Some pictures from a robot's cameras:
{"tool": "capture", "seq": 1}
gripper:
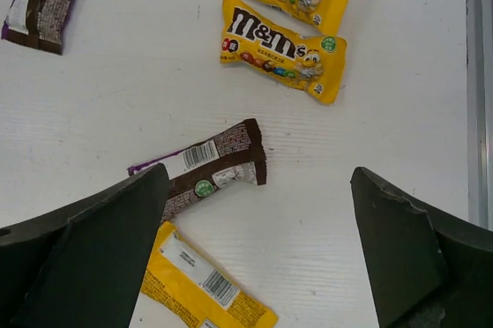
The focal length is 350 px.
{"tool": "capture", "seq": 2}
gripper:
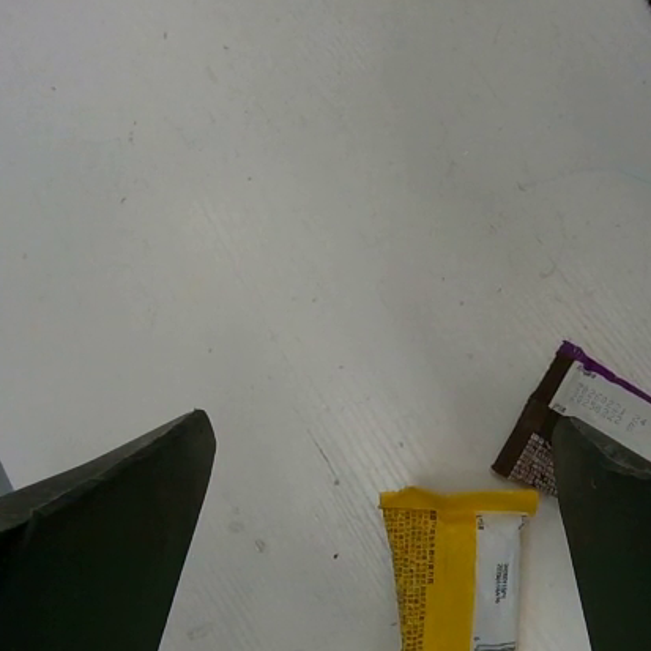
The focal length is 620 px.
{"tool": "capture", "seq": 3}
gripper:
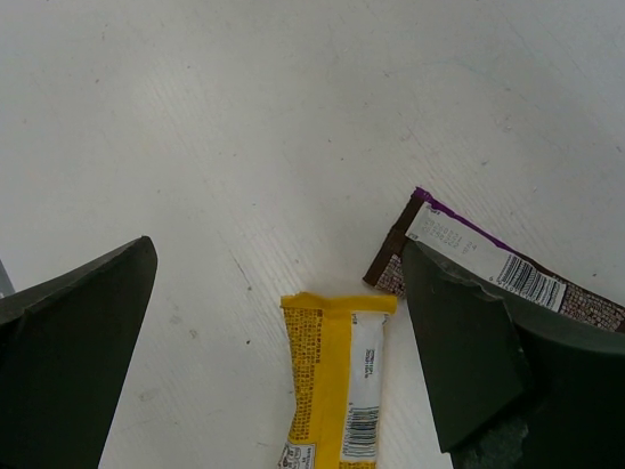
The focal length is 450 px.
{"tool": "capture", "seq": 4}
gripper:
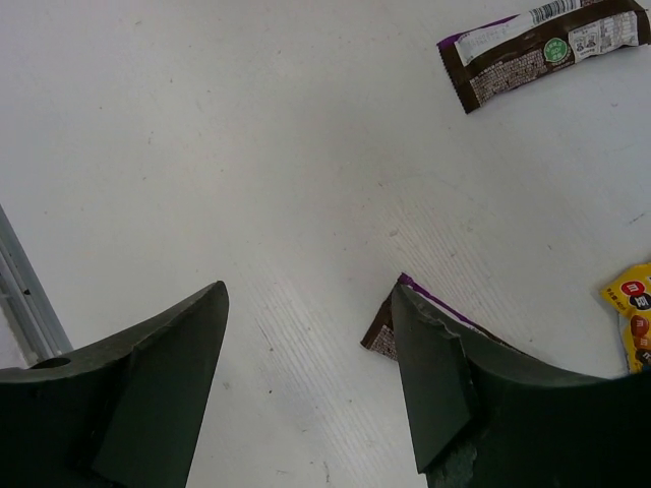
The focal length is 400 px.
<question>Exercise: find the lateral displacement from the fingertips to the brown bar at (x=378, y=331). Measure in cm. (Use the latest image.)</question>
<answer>Around 4.5 centimeters to the right.</answer>
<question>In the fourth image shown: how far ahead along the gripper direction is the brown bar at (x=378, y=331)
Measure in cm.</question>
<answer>Close to 6.0 centimeters.</answer>
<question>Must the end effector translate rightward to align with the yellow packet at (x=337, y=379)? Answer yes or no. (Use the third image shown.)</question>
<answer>Yes.</answer>
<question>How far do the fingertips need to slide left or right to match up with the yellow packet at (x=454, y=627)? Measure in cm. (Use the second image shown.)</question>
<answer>Probably 2.5 centimeters to the right.</answer>
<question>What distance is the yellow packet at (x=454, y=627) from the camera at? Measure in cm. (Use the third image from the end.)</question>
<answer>Estimated at 24.0 centimeters.</answer>
